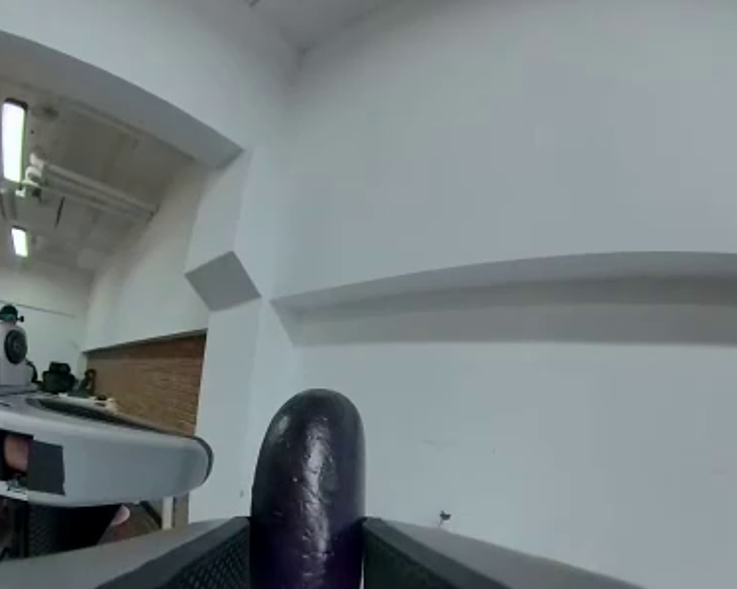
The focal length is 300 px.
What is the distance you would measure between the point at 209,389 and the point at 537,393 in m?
1.269

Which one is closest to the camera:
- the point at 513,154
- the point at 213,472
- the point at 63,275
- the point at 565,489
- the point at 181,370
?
the point at 565,489

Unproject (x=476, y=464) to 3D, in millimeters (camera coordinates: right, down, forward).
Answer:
(314, 442, 716)

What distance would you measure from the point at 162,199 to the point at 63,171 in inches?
42.37

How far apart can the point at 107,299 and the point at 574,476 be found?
516.5 cm

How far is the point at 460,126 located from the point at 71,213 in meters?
4.914

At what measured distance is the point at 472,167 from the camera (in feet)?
2.878

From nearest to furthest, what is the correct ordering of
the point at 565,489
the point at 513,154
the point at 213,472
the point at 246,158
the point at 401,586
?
1. the point at 401,586
2. the point at 565,489
3. the point at 513,154
4. the point at 213,472
5. the point at 246,158

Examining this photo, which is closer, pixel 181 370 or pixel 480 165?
pixel 480 165

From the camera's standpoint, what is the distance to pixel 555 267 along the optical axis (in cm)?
72.9

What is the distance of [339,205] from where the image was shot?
1.111m

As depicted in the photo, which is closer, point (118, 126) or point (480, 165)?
point (480, 165)

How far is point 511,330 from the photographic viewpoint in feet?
2.668

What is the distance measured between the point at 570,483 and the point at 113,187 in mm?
4103

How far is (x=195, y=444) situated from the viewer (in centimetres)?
10.3

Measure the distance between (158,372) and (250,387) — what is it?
67.14 inches

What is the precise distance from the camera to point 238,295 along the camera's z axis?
1197 mm

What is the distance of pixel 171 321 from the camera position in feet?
5.850

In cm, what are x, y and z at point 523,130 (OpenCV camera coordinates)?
(45.5, -48.8, 83.3)

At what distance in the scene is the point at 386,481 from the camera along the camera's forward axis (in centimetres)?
81.3

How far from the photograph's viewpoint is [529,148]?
0.806 m

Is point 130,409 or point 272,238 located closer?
point 272,238

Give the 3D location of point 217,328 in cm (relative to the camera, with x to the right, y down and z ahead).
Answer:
(-70.5, 13.9, 127.0)
